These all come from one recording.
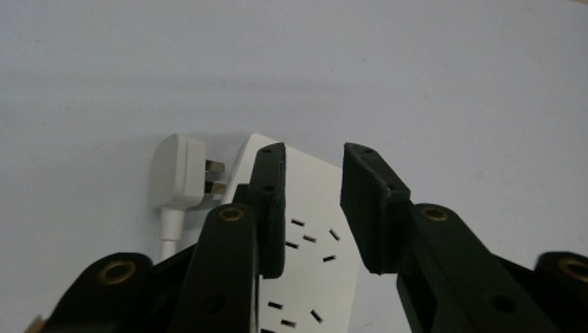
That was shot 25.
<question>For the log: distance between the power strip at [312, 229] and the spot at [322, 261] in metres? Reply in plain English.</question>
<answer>That's roughly 0.018 m.</answer>
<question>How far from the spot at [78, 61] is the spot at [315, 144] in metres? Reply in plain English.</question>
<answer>Looks like 0.154 m.</answer>
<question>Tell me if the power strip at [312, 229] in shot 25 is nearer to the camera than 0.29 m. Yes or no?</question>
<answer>Yes</answer>
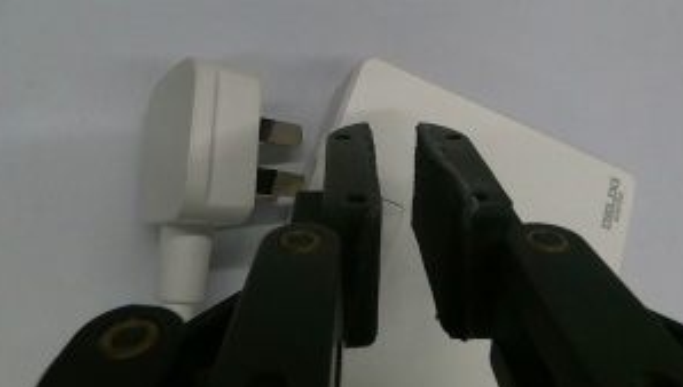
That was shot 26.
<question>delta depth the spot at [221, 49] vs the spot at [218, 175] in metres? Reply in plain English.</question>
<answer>Around 0.036 m deeper.</answer>
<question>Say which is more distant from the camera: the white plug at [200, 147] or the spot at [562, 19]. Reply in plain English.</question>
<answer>My answer is the spot at [562, 19].</answer>
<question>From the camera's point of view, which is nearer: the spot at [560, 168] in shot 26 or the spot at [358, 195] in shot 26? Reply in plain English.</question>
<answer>Pretty sure it's the spot at [358, 195] in shot 26.</answer>
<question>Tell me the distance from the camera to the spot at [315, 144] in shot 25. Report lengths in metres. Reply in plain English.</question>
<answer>It's about 0.212 m away.</answer>
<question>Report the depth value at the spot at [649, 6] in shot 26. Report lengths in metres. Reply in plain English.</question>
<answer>0.173 m, roughly.</answer>
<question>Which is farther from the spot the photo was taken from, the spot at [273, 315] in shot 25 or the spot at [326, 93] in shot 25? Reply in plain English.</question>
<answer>The spot at [326, 93] in shot 25 is farther.</answer>
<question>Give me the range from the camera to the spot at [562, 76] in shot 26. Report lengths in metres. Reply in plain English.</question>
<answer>Close to 0.162 m.</answer>
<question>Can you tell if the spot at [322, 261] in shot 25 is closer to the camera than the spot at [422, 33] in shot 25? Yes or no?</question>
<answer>Yes</answer>
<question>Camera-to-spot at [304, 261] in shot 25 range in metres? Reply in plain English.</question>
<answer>0.162 m from the camera.</answer>
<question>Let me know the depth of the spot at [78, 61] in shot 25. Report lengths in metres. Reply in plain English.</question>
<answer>Around 0.176 m.</answer>
